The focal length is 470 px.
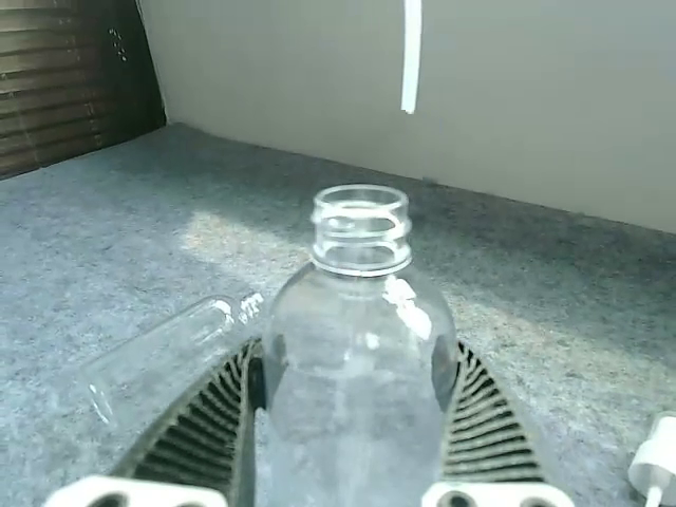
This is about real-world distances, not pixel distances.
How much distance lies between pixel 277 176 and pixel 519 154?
0.863 ft

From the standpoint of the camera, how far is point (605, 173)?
1.353 feet

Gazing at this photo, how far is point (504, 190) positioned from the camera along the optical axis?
1.554 ft

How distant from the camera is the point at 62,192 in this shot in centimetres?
54.0

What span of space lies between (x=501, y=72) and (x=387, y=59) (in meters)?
0.117

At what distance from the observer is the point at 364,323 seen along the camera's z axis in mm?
95

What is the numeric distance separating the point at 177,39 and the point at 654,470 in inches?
26.90

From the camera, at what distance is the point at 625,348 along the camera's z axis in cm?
29.2

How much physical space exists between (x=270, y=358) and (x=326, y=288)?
24 mm

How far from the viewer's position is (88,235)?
17.71 inches

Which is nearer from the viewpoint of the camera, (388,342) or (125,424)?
(388,342)

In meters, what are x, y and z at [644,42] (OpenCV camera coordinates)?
(0.218, -0.156, 0.351)

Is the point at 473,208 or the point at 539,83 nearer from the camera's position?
the point at 539,83

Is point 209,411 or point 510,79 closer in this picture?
point 209,411

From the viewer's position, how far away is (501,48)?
1.354 feet

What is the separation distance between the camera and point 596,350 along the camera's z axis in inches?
11.51

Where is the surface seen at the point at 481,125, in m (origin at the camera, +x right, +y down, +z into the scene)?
(0.125, -0.123, 0.456)

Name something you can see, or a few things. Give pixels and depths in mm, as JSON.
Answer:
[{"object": "counter", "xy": [63, 285], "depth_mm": 379}]
